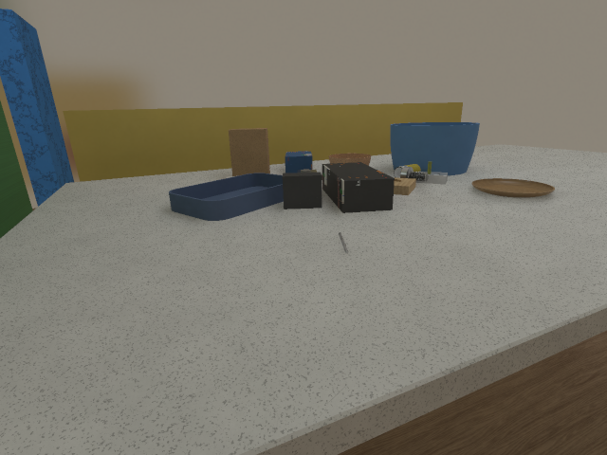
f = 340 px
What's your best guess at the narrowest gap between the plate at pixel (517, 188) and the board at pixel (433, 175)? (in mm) 57 mm
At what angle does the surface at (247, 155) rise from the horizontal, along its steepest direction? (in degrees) 90 deg
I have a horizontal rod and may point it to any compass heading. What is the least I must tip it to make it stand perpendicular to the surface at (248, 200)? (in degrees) 0 deg
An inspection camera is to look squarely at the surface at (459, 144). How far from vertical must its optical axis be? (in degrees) 84 deg
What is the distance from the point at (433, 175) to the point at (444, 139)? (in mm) 111 mm
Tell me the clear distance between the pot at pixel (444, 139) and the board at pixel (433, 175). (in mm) 47 mm
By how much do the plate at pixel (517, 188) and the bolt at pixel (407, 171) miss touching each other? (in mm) 88 mm
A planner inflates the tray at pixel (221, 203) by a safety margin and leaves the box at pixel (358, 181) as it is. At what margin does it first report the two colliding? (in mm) 51 mm
